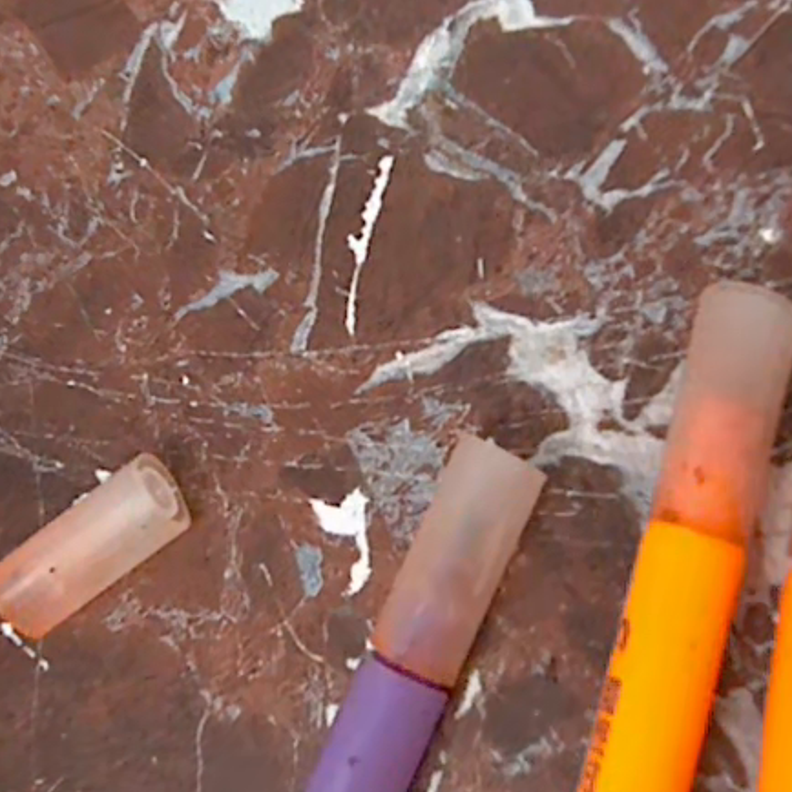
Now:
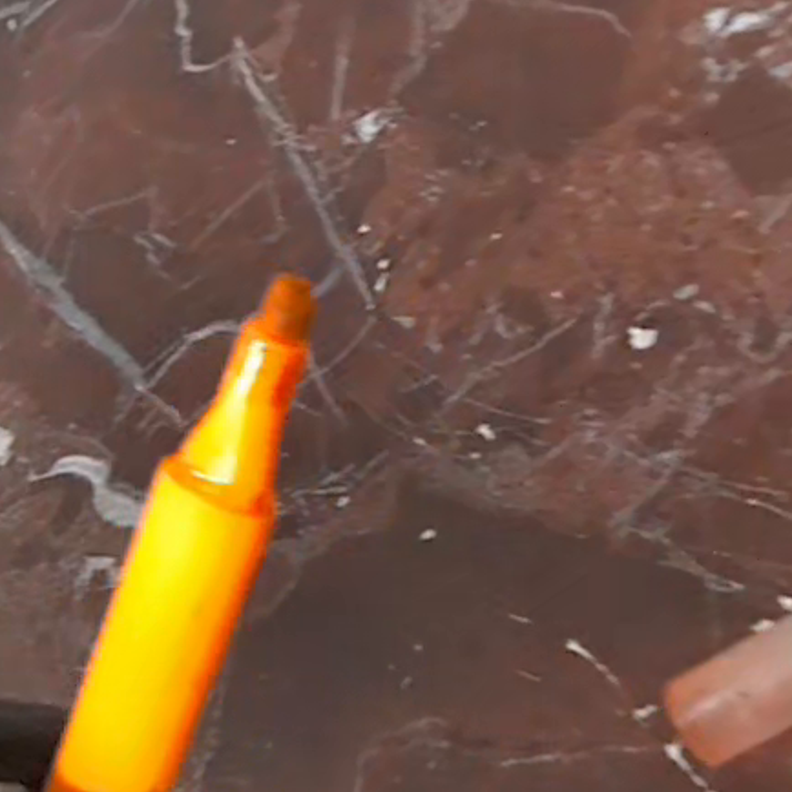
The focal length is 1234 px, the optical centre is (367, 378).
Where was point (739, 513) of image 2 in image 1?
[59, 395]
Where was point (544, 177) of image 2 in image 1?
out of view
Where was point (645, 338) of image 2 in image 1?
out of view
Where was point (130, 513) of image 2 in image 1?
out of view
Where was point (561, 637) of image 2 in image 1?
out of view
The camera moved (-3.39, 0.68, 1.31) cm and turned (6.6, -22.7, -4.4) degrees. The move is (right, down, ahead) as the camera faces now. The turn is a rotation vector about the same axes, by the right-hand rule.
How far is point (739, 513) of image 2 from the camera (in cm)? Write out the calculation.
Same point in image 1: (59, 395)
Lens distortion: small
Corrected for the turn = (59, 395) rotated by (-6.6, 22.7, 4.4) degrees = (549, 533)
Parallax in x = 549 - 739 = -190 px
Pixels from centre = 549 - 367 = 182 px
Depth = (focal length × move right - pixels from centre × move ahead) / parallax = (1234 × (-3.39) - 182 × 1.31) / (-190) = (-4183.26 - 238.42) / (-190) = -4421.68 / (-190) = 23.3 cm
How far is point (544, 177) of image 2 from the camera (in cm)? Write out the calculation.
Same point in image 1: out of view, so can't triangulate
Estimated depth ≈ 29.9 cm
